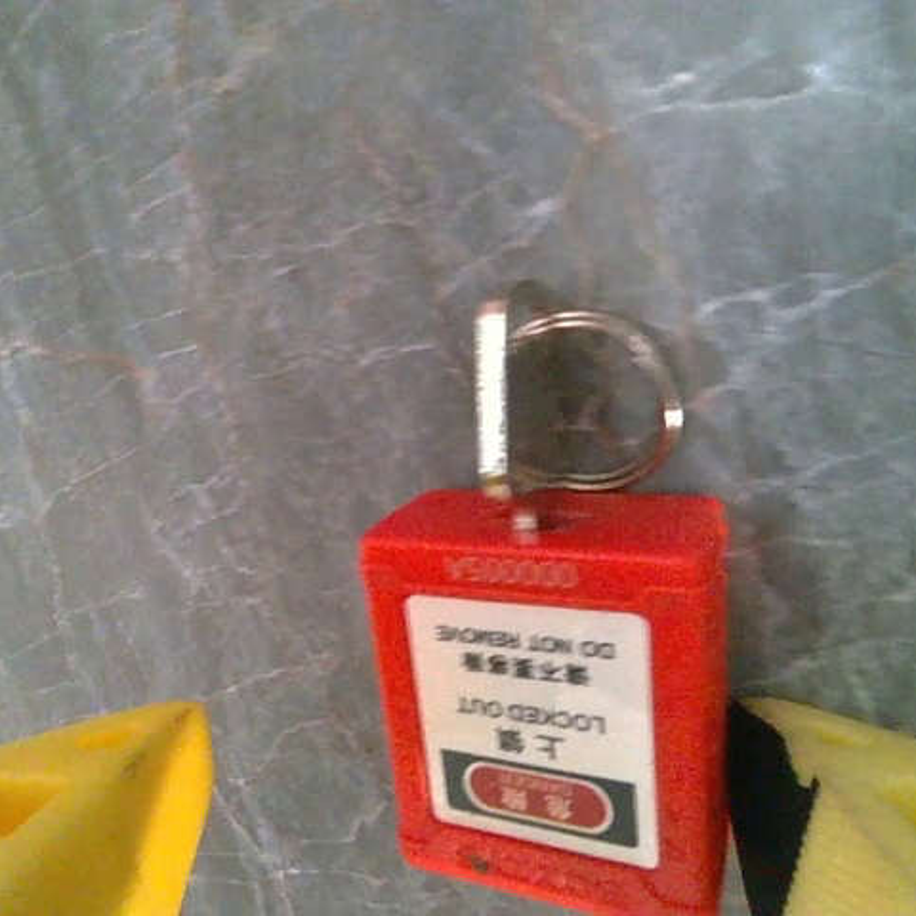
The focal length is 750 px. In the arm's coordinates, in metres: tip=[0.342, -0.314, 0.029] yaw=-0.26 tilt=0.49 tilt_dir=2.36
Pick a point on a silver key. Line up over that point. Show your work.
Silver key: pixel (495, 403)
Where the gripper would land: (456, 737)
Gap right in the image ≈ 0.006 m
Gap up in the image ≈ 0.043 m
Image right, in the arm's axes = (cos(yaw), sin(yaw)) = (cos(-0.26), sin(-0.26)) = (0.966, -0.257)
Image up, in the arm's axes = (-sin(yaw), cos(yaw)) = (0.257, 0.966)
Move = gap right × image right + gap up × image up = 0.006 × (0.966, -0.257) + 0.043 × (0.257, 0.966) = (0.017, 0.040) m
New position = tip + move = (0.342, -0.314) + (0.017, 0.040) = (0.359, -0.274) m
Distance to move = √(0.017² + 0.040²) = 0.043 m
Lined up before the move (within 0.02 m)? 0.043 ≥ 0.02, so no
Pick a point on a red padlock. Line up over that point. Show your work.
Red padlock: pixel (558, 697)
Where the gripper would land: (456, 737)
Gap right in the image ≈ 0.014 m
Gap up in the image ≈ 0.012 m
Image right, in the arm's axes = (cos(yaw), sin(yaw)) = (cos(-0.26), sin(-0.26)) = (0.966, -0.257)
Image up, in the arm's axes = (-sin(yaw), cos(yaw)) = (0.257, 0.966)
Move = gap right × image right + gap up × image up = 0.014 × (0.966, -0.257) + 0.012 × (0.257, 0.966) = (0.017, 0.008) m
New position = tip + move = (0.342, -0.314) + (0.017, 0.008) = (0.359, -0.306) m
Distance to move = √(0.017² + 0.008²) = 0.019 m
Lined up before the move (within 0.02 m)? 0.019 < 0.02, so yes
